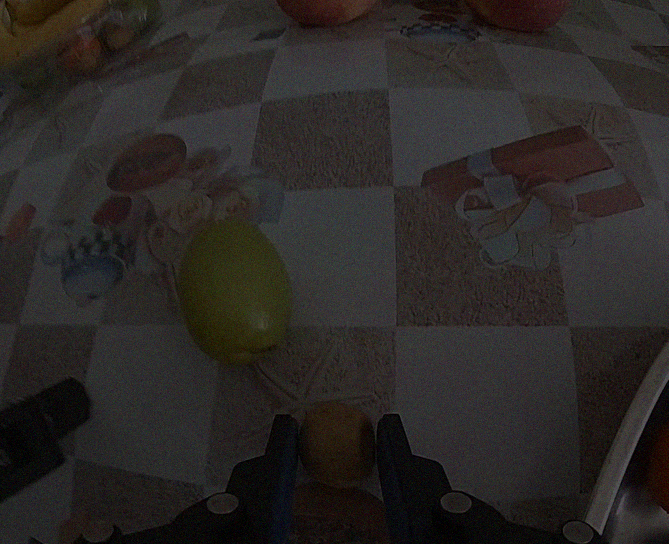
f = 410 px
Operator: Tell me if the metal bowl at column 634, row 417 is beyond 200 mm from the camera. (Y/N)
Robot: N
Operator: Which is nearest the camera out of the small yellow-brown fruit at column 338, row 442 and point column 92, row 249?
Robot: the small yellow-brown fruit at column 338, row 442
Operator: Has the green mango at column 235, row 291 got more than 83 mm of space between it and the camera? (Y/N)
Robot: Y
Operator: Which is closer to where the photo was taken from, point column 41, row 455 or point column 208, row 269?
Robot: point column 41, row 455
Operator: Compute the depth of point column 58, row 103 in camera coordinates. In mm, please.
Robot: 277 mm
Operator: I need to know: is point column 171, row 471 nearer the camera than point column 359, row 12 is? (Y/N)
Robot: Y
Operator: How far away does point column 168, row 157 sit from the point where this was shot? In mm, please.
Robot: 203 mm
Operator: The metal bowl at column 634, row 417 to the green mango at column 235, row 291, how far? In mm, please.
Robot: 125 mm
